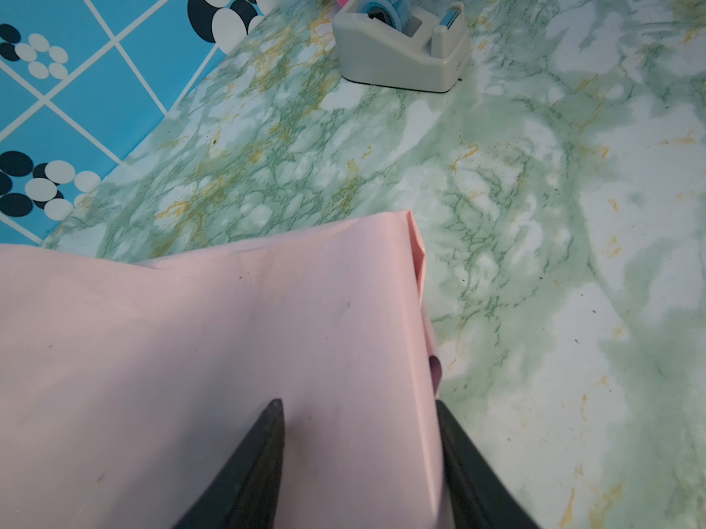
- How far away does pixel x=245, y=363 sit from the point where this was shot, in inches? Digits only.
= 4.3
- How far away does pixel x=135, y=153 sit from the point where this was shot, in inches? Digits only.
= 13.2
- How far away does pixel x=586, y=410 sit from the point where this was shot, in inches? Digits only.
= 5.4
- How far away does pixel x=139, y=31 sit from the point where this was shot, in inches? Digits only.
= 13.2
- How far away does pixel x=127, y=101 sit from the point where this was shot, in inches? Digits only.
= 13.9
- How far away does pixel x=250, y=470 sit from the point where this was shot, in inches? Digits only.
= 2.6
